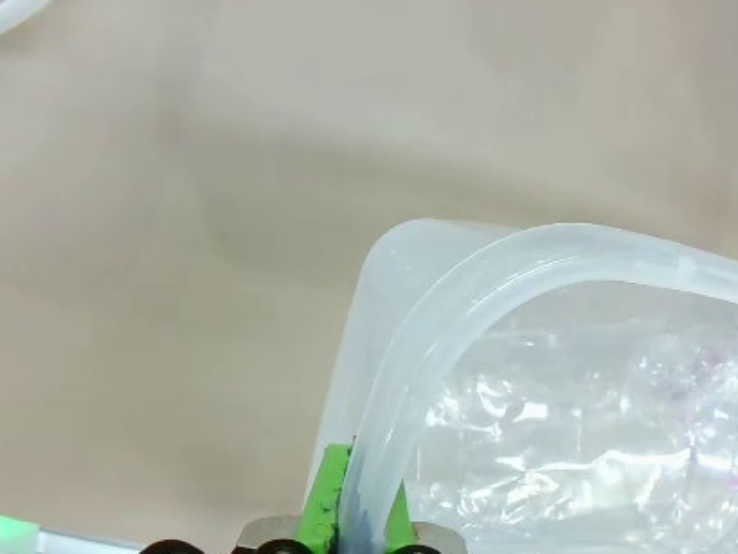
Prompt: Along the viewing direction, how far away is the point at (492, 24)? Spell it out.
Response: three hundred fifty-three millimetres

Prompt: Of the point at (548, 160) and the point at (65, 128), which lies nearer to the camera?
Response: the point at (65, 128)

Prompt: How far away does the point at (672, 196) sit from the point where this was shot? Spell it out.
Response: four hundred seventeen millimetres

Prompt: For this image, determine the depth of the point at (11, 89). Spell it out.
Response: two hundred ninety-one millimetres

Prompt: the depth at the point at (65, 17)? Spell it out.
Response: two hundred ninety millimetres

